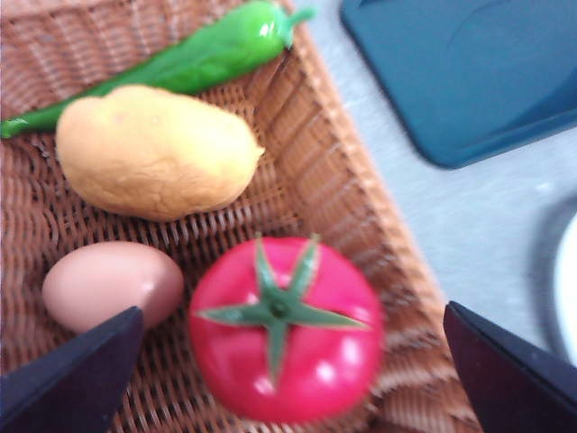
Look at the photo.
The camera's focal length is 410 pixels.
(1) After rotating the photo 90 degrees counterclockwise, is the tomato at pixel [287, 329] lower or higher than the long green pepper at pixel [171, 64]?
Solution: Higher
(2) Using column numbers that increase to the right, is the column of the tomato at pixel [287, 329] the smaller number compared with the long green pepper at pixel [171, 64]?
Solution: No
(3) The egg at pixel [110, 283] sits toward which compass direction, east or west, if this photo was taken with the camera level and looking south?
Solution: East
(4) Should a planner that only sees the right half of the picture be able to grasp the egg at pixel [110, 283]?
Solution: No
